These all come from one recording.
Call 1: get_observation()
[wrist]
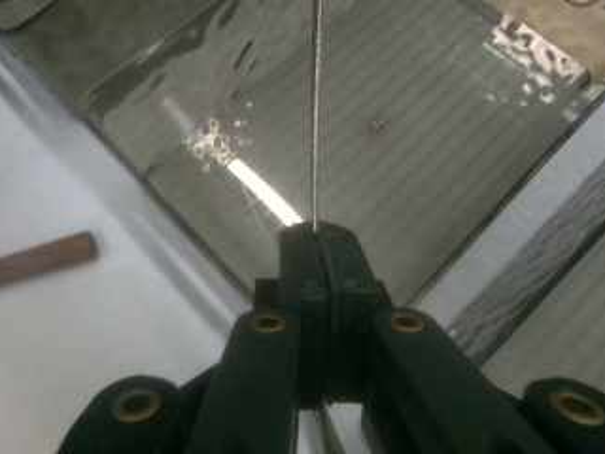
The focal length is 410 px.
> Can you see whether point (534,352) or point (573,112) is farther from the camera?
point (573,112)
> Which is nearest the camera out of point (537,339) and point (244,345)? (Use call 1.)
point (244,345)
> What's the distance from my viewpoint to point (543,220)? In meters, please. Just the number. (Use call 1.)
0.247
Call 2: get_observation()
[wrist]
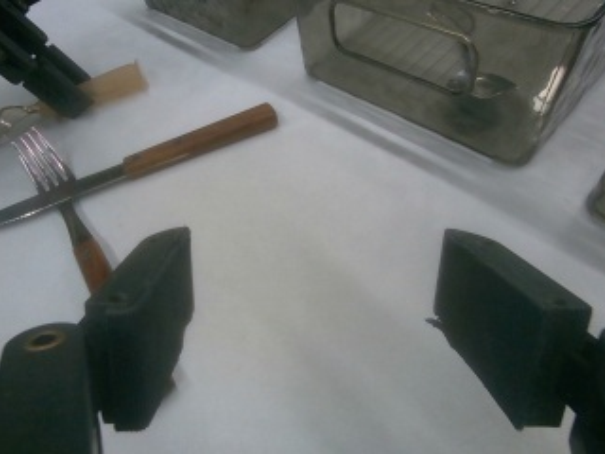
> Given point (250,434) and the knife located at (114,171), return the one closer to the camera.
point (250,434)
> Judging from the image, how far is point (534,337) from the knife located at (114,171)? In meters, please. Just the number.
0.239
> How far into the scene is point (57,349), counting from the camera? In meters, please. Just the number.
0.060
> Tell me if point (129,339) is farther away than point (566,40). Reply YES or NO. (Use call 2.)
NO
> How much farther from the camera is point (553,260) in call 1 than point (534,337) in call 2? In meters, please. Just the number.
0.165
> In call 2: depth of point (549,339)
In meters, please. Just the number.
0.070
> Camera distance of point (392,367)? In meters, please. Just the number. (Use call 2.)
0.167
